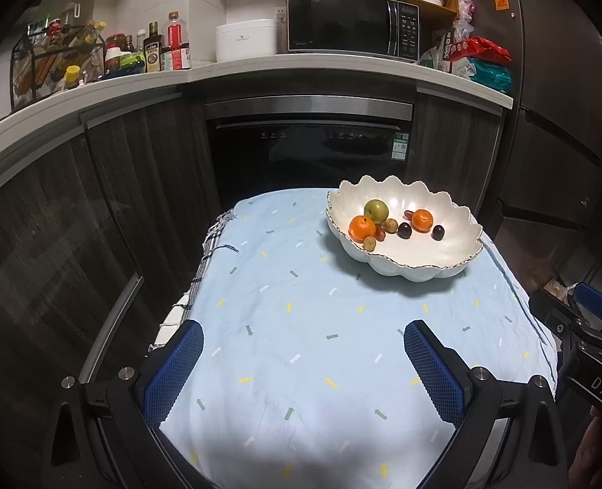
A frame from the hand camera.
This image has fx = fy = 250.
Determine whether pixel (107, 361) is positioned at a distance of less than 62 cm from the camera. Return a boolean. True
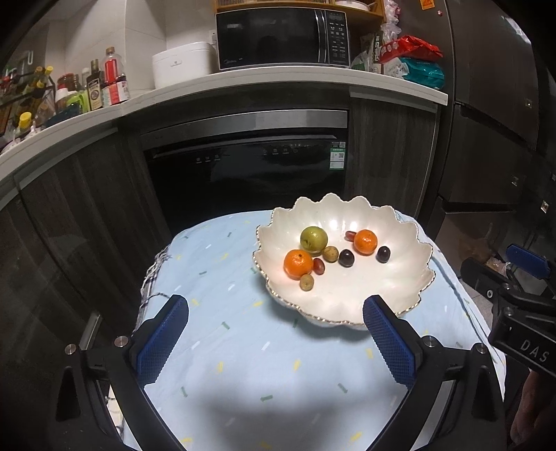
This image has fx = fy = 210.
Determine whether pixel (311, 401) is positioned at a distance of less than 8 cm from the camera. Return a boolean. False
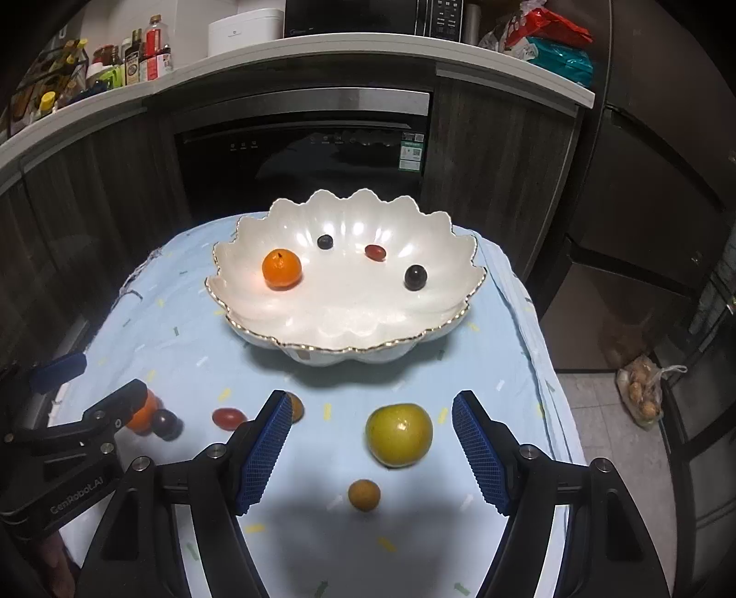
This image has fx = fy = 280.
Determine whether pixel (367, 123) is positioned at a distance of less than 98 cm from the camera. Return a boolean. True
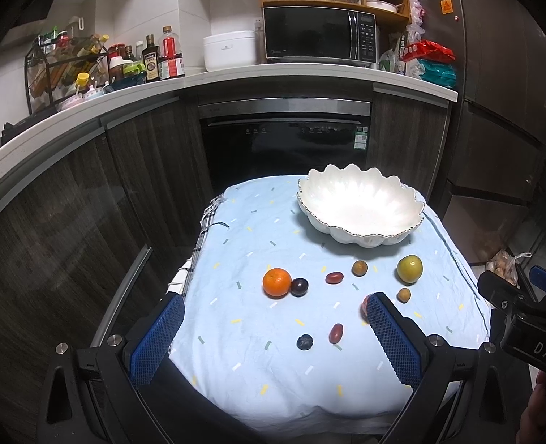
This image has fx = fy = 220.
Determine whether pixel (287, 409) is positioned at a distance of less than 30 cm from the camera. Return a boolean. True
